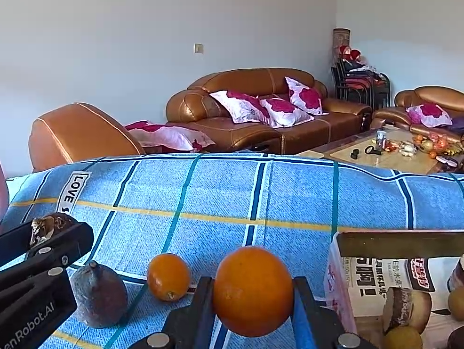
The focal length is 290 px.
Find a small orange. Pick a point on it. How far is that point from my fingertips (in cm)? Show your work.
Where the fingertips would meet: at (252, 289), depth ≈ 12.9 cm
Small orange: at (168, 276), depth ≈ 20.8 cm
Ahead = object depth − fingertip depth = 20.8 − 12.9 = 7.9 cm
Right of the fingertips ≈ -6.2 cm
Down from the fingertips ≈ 1.4 cm
Total distance = √(ahead² + right² + down²) = √(7.9² + (-6.2)² + 1.4²) = 10.1 cm
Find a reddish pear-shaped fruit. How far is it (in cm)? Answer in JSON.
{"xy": [100, 294], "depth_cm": 17.6}
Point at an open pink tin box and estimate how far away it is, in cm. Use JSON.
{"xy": [426, 239], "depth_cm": 21.7}
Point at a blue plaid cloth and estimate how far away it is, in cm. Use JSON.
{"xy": [270, 206], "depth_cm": 28.2}
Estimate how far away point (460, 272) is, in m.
0.186
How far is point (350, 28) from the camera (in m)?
3.532
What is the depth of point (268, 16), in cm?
276.7
